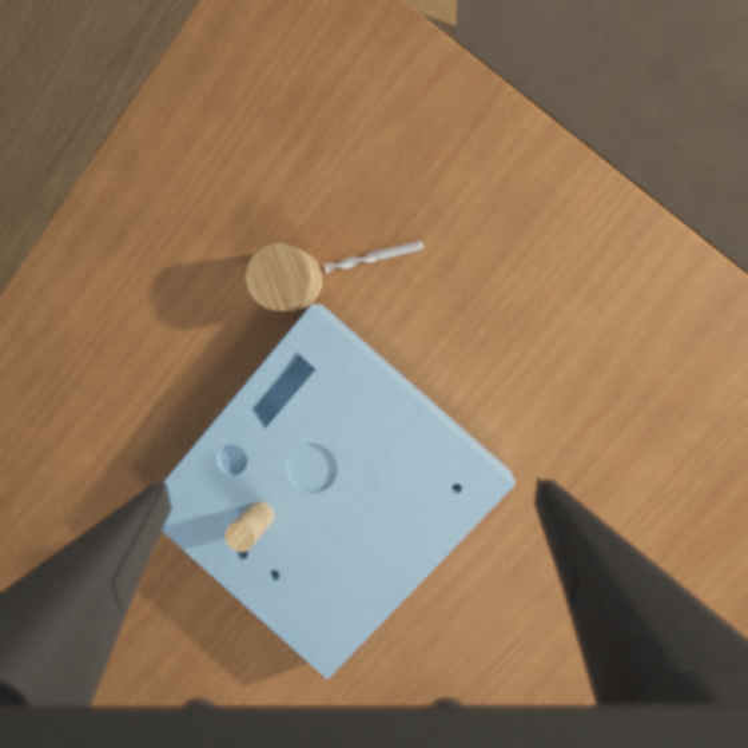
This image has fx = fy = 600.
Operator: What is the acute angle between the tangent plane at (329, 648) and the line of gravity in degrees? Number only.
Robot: 90
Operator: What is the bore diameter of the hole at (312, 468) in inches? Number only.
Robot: 1.4
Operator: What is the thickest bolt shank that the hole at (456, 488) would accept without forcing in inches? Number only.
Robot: 0.3
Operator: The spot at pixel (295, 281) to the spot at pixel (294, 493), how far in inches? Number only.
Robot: 5.6
